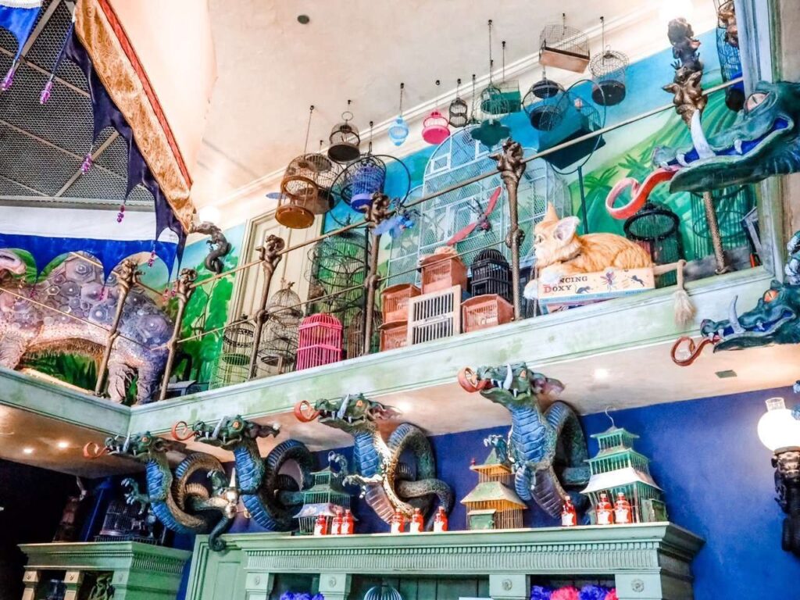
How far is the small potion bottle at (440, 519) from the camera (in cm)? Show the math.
Edges: (440, 506), (440, 532)
Actual span ≈ 15.6 cm
Span in pixels = 532 − 506 = 26 px
Focal length ≈ 650 px
Depth = focal length × actual span / span in pixels = 650 × 15.6 / 26 = 390.0 cm
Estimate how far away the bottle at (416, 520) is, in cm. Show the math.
Edges: (417, 508), (416, 533)
Actual span ≈ 14.9 cm
Span in pixels = √((417 − 416)² + (533 − 508)²) = 25 px
Depth = focal length × actual span / span in pixels = 650 × 14.9 / 25 = 387.4 cm
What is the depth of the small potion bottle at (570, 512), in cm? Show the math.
Edges: (567, 494), (567, 526)
Actual span ≈ 17.0 cm
Span in pixels = 526 − 494 = 32 px
Depth = focal length × actual span / span in pixels = 650 × 17.0 / 32 = 345.3 cm
